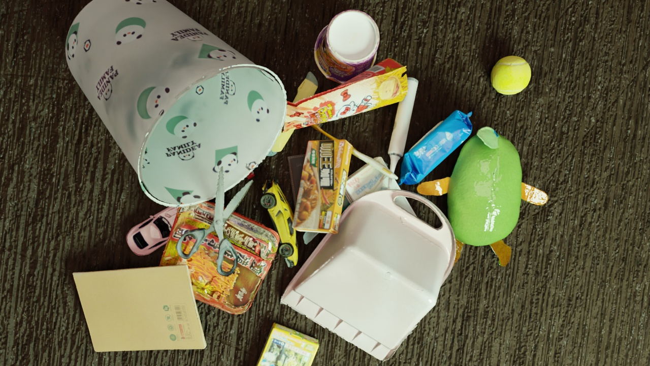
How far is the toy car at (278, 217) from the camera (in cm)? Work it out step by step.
Edges: (265, 182), (296, 264)
True size: about 14.9 cm
Size in the image = sqrt((296 - 265)^2 + (264 - 182)^2) = 88 px
Focal length: about 470 px
Depth = focal length * true size / size in the image = 470 * 14.9 / 88 = 79.6 cm
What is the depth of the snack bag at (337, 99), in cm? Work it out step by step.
Edges: (286, 112), (407, 77)
True size: about 20.4 cm
Size in the image = sqrt((407 - 286)^2 + (112 - 77)^2) = 126 px
Depth = focal length * true size / size in the image = 470 * 20.4 / 126 = 76.1 cm
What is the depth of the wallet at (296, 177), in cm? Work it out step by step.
Edges: (290, 155), (344, 210)
True size: about 13.3 cm
Size in the image = sqrt((344 - 290)^2 + (210 - 155)^2) = 77 px
Depth = focal length * true size / size in the image = 470 * 13.3 / 77 = 81.2 cm
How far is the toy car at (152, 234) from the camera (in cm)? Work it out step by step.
Edges: (126, 239), (178, 209)
True size: about 10.1 cm
Size in the image = sqrt((178 - 126)^2 + (239 - 209)^2) = 60 px
Depth = focal length * true size / size in the image = 470 * 10.1 / 60 = 79.1 cm
